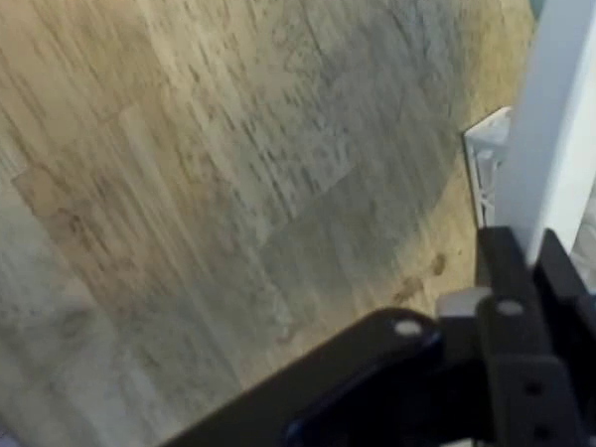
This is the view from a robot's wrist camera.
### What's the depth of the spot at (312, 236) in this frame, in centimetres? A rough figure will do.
Maybe 33 centimetres.

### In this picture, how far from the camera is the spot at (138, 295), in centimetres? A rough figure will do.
Roughly 28 centimetres.

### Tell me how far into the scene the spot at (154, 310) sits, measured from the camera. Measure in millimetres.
Around 285 millimetres.

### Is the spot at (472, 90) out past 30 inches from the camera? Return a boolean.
False

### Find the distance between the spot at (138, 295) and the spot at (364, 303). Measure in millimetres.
~124 millimetres

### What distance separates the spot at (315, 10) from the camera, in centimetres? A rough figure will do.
Looks like 30 centimetres.

